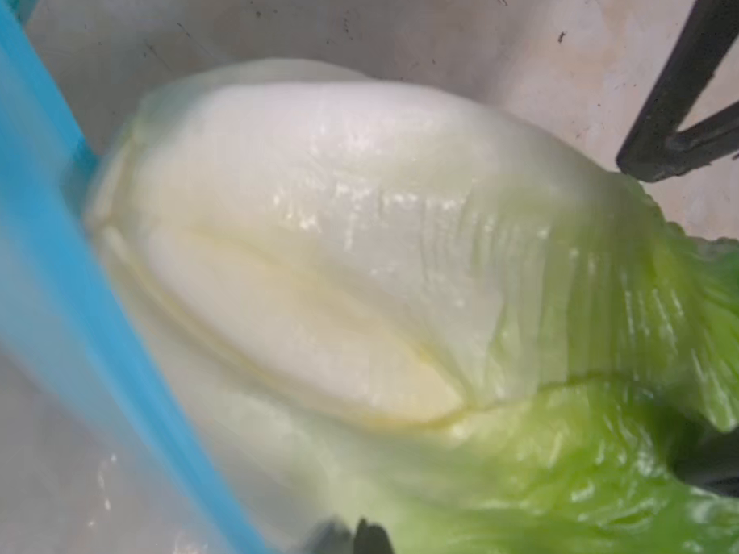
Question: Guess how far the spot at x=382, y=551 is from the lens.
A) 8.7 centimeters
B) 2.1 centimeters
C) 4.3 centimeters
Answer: A

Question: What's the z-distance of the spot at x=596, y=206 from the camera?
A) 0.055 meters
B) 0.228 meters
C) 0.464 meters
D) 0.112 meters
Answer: D

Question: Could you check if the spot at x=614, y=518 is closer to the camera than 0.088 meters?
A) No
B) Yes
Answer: A

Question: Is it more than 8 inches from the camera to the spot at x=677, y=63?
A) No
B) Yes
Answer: A

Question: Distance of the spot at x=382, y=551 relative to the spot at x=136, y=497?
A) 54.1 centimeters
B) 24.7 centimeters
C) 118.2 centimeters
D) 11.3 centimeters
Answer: D

